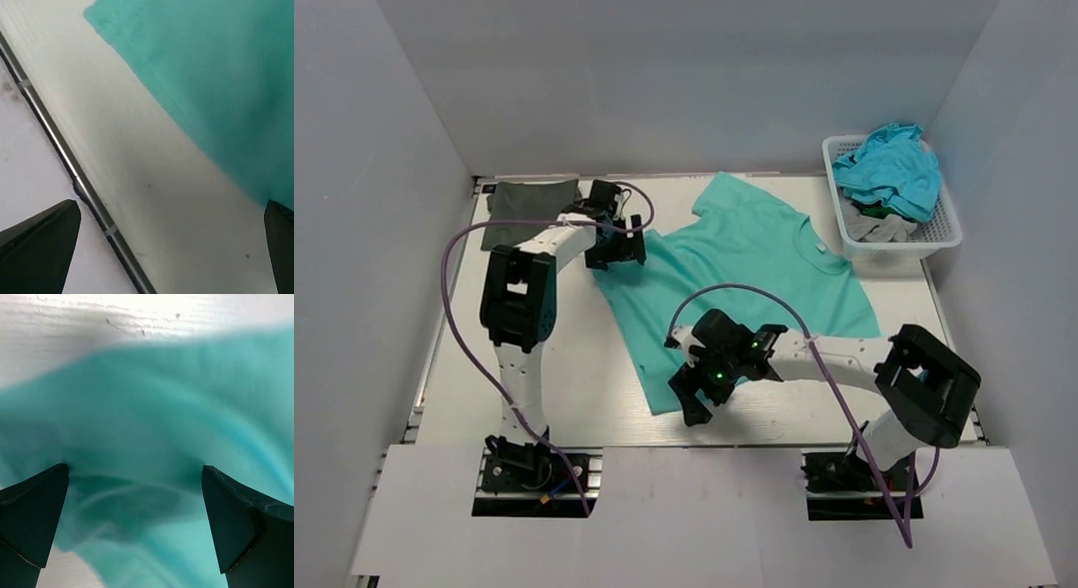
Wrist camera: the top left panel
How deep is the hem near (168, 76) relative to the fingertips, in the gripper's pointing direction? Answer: About 4.6 cm
